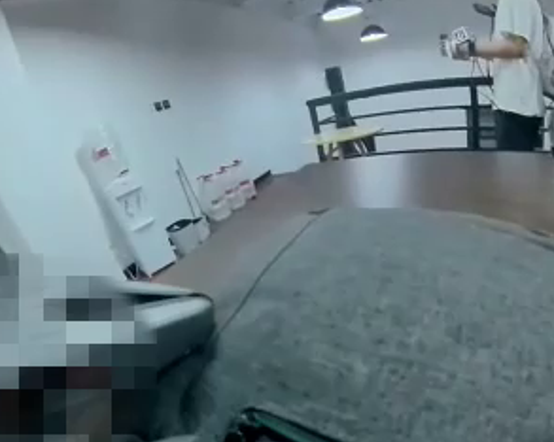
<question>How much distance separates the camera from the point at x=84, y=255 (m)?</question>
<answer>1.924</answer>
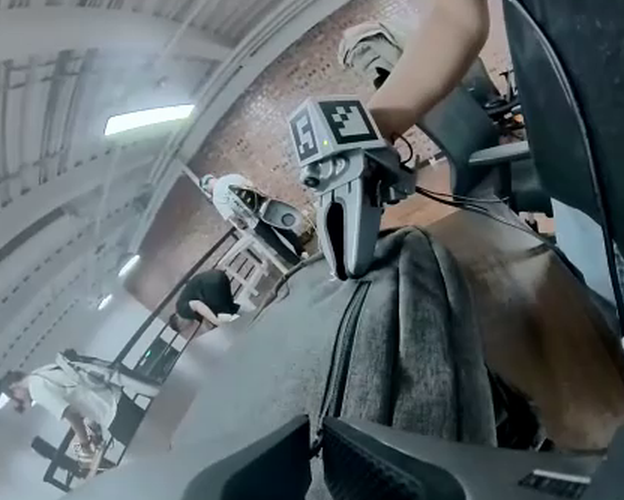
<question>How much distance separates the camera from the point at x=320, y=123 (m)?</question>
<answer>0.216</answer>
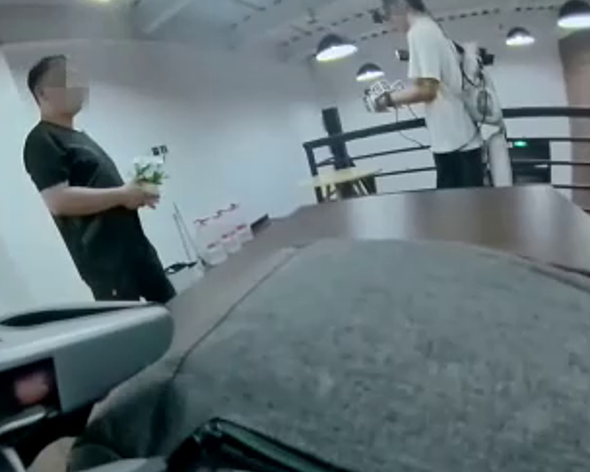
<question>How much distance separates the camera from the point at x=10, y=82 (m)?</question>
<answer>1.394</answer>
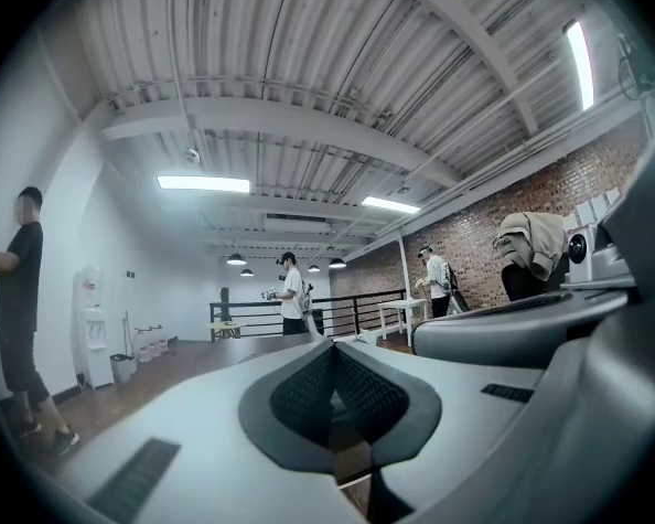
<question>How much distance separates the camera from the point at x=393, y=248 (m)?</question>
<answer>4.543</answer>
